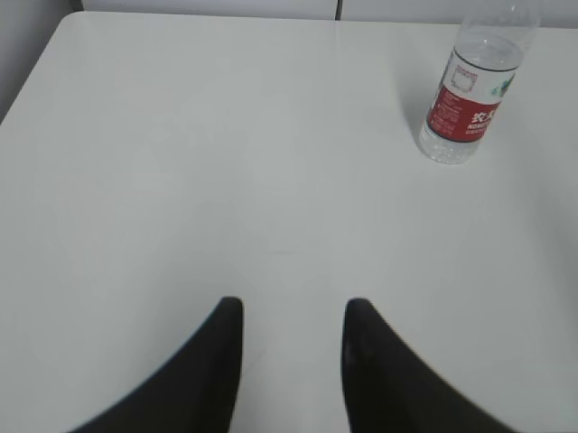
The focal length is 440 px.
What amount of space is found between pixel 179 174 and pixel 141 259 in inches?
4.15

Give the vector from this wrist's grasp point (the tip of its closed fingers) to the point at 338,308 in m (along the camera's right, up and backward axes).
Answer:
(0.038, -0.054, -0.247)

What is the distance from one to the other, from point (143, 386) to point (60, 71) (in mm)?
588

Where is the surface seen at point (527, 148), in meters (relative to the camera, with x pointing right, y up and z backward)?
(0.271, 0.060, -0.509)

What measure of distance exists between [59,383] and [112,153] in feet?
0.782

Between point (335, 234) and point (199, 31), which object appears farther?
point (199, 31)

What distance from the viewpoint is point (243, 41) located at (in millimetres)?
634

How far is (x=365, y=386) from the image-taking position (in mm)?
94

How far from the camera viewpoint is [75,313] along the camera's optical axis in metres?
0.355

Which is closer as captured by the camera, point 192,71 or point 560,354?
point 560,354

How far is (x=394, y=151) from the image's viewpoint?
19.57 inches

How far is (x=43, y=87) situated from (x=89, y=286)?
0.302 metres

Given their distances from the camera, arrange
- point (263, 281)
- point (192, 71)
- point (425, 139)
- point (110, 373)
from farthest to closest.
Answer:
point (192, 71) → point (425, 139) → point (263, 281) → point (110, 373)

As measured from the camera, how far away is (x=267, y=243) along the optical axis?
0.407 metres

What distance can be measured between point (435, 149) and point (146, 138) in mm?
315

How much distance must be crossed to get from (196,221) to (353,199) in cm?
15.6

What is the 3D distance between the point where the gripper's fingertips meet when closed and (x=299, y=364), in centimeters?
23.4

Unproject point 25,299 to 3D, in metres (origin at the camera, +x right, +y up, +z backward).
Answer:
(-0.212, -0.080, -0.361)

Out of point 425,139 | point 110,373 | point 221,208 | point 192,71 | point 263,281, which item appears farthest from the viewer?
point 192,71

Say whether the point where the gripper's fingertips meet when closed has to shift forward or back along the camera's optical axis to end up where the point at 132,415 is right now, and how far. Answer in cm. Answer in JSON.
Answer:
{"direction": "back", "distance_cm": 5.1}

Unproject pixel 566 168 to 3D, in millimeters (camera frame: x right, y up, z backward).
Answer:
(303, 36, -490)

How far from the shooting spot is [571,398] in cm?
32.8

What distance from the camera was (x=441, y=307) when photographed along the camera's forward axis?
0.372 m

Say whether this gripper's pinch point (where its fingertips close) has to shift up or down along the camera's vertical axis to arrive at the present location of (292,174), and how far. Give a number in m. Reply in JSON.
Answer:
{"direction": "up", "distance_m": 0.063}

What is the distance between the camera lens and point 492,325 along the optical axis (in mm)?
364

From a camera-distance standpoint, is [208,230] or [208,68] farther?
[208,68]

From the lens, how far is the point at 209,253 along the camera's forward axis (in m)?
0.397
